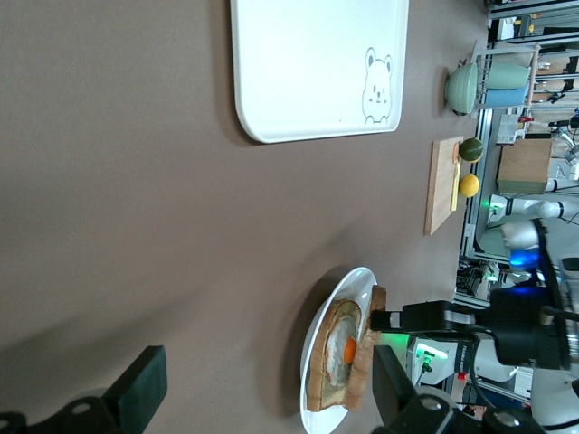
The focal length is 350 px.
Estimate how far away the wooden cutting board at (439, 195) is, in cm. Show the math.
True size ≈ 24.5 cm
Opposite edges: (434, 233), (448, 140)
Apparent size = √((448 − 434)² + (233 − 140)²) = 94 px
Distance from the camera = focal length × true size / apparent size = 350 × 24.5 / 94 = 91.2 cm
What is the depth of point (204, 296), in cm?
27.8
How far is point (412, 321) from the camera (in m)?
0.402
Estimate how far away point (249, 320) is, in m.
0.331
